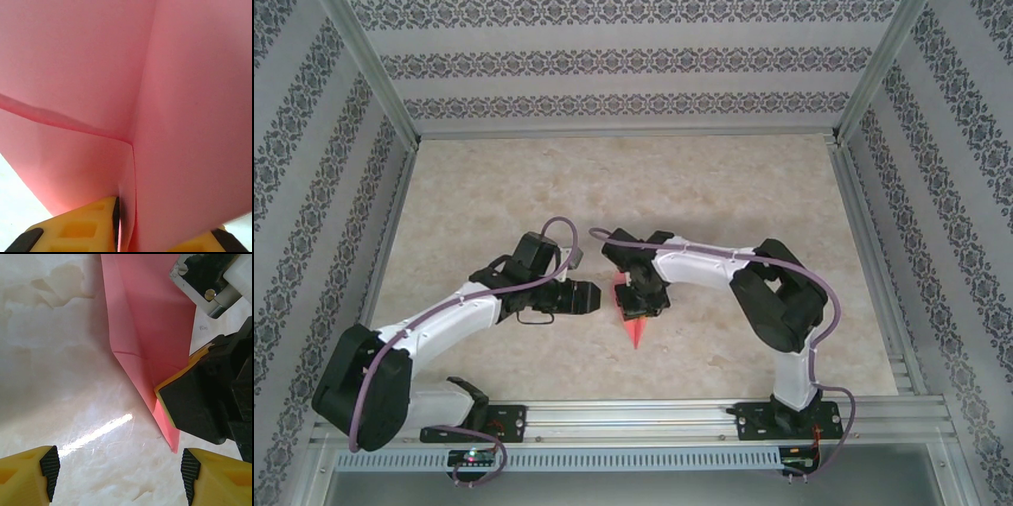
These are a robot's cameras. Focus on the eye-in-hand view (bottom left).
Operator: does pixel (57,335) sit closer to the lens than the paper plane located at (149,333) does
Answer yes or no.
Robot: Yes.
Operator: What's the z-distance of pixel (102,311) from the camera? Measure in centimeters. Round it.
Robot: ~17 centimeters.
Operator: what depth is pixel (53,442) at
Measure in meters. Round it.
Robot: ~0.15 meters.
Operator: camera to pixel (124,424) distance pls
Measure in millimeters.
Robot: ~183 millimeters.
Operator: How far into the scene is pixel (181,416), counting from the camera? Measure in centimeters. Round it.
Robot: ~16 centimeters.
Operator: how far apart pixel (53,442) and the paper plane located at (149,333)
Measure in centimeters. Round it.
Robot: ~12 centimeters.
